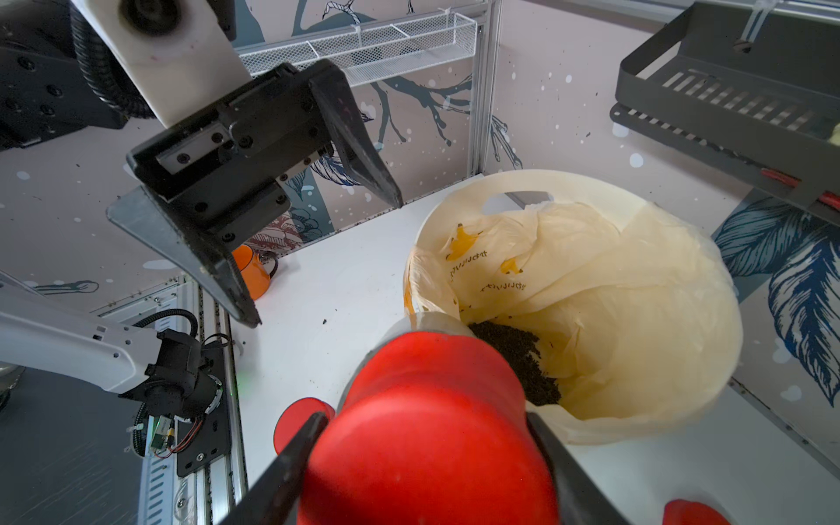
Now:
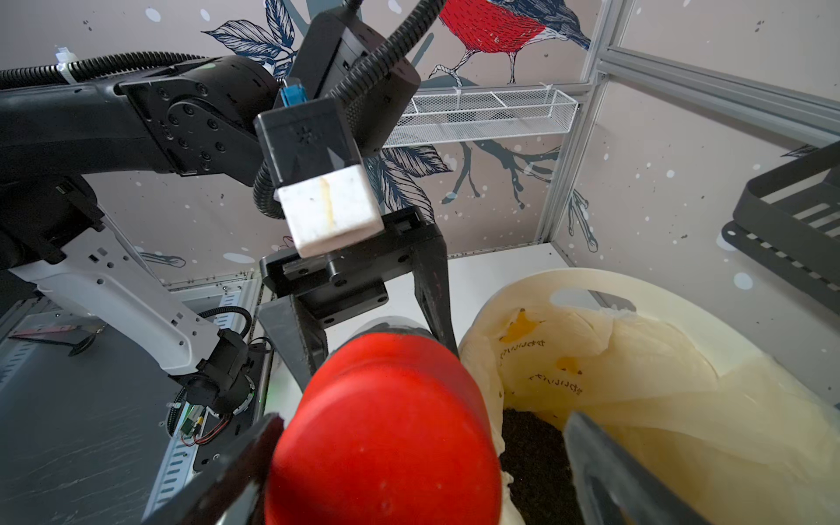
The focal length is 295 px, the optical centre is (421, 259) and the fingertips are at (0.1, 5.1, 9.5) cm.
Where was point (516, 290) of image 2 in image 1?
[449, 207]
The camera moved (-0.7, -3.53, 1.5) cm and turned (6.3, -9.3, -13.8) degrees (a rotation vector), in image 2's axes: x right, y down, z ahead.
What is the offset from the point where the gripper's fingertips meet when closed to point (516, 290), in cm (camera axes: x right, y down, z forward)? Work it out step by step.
Match in image 1: (449, 207)
Lens distortion: small, but non-square pixels can throw off triangulation
Estimated depth: about 31.3 cm
Right of the camera: about 10.1 cm
Down from the camera: about 3.1 cm
Offset = (right, down, depth) - fingertips = (10.1, 3.1, 31.3) - (0.1, 5.1, 9.5) = (10.0, -2.0, 21.8) cm
Between the fingers? no
